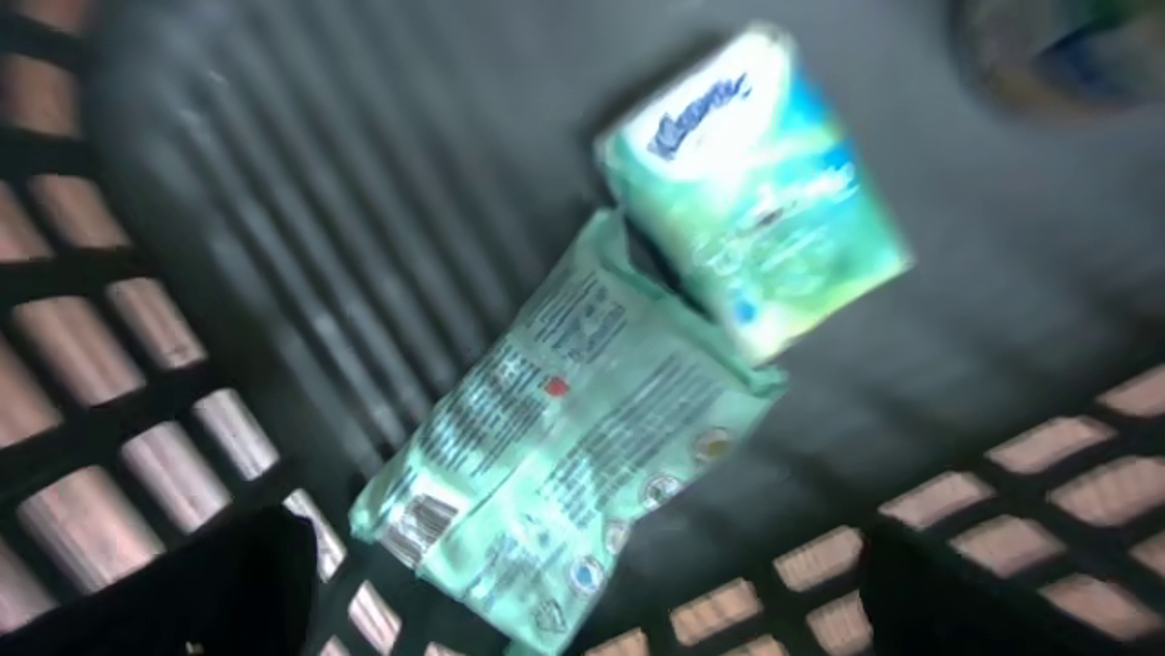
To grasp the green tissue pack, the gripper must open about 5.5 centimetres.
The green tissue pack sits 14.9 centimetres from the camera.
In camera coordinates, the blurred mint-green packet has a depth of 16.6 centimetres.
